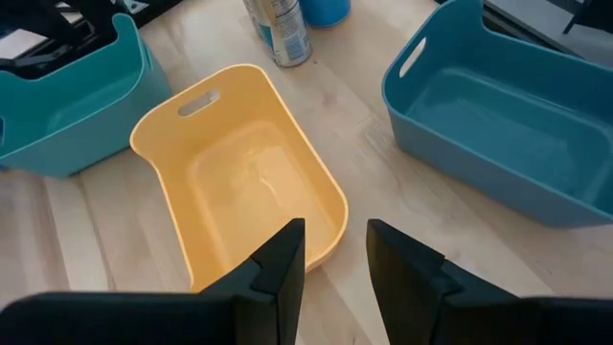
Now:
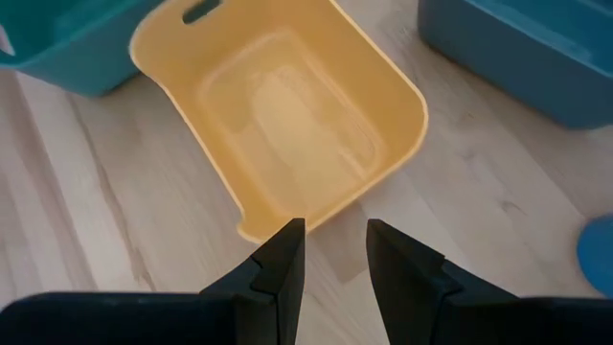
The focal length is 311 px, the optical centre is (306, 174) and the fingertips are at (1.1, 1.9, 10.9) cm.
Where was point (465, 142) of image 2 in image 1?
[451, 243]
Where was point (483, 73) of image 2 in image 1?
[459, 178]
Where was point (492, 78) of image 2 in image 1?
[468, 183]
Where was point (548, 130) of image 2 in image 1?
[531, 229]
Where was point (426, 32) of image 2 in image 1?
[400, 140]
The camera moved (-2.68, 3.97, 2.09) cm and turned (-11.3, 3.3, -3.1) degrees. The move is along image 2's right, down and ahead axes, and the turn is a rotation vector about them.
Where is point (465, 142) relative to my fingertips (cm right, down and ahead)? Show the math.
Match in image 1: (451, 243)
Lens distortion: small
Corrected for the turn = (451, 243) rotated by (11.3, -3.3, 3.1) degrees = (424, 187)
Disparity in y = 187 − 142 = 45 px
Pixels from centre = 187 − 174 = 13 px
Depth = (focal length × move down − pixels from centre × move ahead) / disparity = (311 × 3.97 − 13 × 2.09) / 45 = (1234.67 − 27.17) / 45 = 1207.5 / 45 = 26.8 cm
Right of the camera ≈ 13.9 cm
Down from the camera ≈ -2.8 cm
Offset = (right, down, depth) − fingertips = (13.9, -2.8, 26.8) − (1.1, 1.9, 10.9) = (12.8, -4.7, 15.9) cm
Between the fingers? no
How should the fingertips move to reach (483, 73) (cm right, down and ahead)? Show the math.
Match in image 1: (459, 178)
Lens distortion: small
Corrected for the turn = (459, 178) rotated by (11.3, -3.3, 3.1) degrees = (441, 125)
Disparity in y = 125 − 73 = 52 px
Pixels from centre = 125 − 174 = -49 px
Depth = (focal length × move down − pixels from centre × move ahead) / disparity = (311 × 3.97 − (-49) × 2.09) / 52 = (1234.67 − (-102.41)) / 52 = 1337.08 / 52 = 25.7 cm
Right of the camera ≈ 14.8 cm
Down from the camera ≈ -8.4 cm
Offset = (right, down, depth) − fingertips = (14.8, -8.4, 25.7) − (1.1, 1.9, 10.9) = (13.7, -10.3, 14.8) cm
Between the fingers? no
